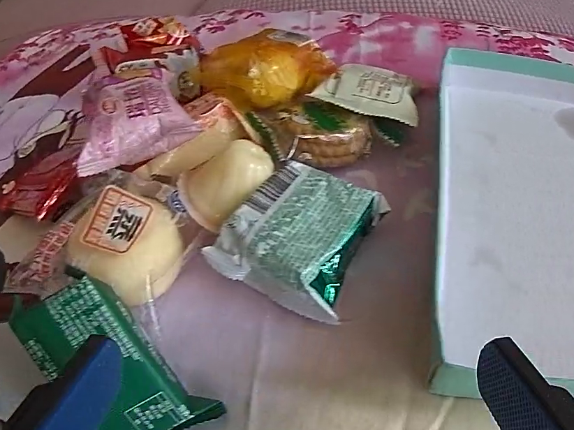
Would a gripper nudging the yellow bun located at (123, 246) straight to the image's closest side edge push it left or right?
Left

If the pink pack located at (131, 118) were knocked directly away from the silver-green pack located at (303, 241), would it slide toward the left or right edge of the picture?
Left

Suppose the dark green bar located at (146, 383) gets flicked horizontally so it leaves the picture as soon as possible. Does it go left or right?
Left

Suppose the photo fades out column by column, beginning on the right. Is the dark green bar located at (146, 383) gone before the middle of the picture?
No

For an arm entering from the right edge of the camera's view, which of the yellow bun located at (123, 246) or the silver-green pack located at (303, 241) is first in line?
The silver-green pack

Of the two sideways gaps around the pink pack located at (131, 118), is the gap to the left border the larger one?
No

